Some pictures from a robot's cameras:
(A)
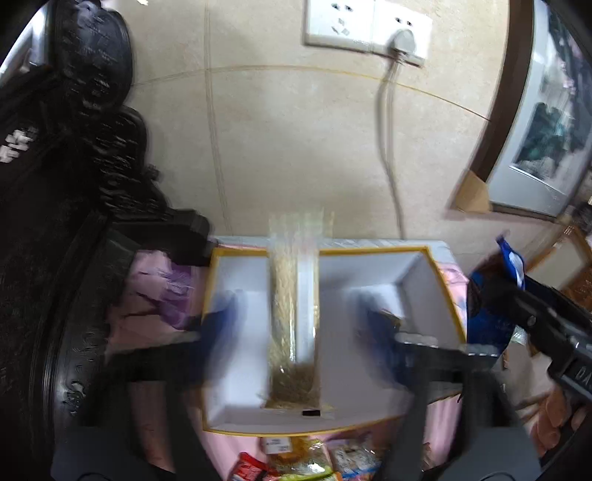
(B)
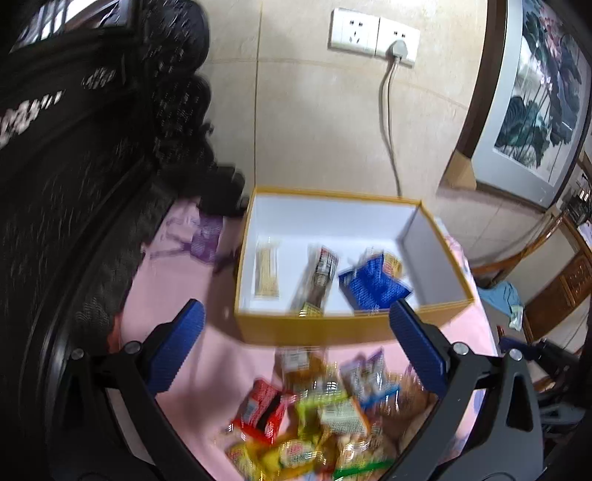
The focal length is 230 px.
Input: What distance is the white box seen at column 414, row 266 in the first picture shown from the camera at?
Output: Close to 35.2 cm.
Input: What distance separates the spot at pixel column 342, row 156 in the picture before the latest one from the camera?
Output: The depth is 35.0 cm.
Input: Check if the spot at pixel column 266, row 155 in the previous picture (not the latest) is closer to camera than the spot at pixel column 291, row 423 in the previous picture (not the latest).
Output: No.
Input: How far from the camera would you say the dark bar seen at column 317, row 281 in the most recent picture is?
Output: 36.9 cm from the camera.
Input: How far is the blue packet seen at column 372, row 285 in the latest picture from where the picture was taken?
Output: Estimated at 34.3 cm.
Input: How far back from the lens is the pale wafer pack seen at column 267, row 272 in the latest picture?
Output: About 39.7 cm from the camera.
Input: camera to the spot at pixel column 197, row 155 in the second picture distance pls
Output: Around 38.7 cm.
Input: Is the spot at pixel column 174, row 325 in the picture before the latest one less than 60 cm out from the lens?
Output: Yes.
